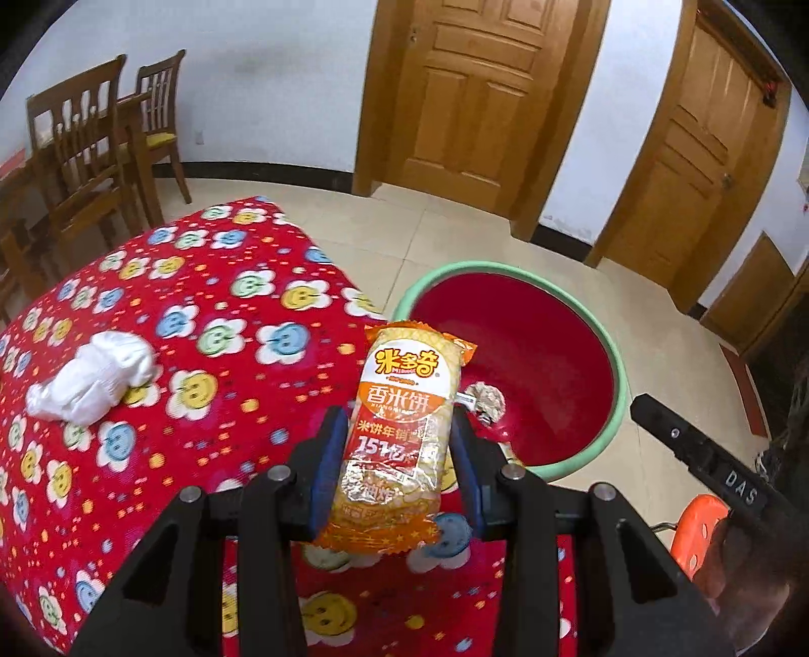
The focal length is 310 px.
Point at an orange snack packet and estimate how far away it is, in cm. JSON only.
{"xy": [386, 505], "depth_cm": 9.1}
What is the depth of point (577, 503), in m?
0.064
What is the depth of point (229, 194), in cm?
143.3
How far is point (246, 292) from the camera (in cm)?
22.9
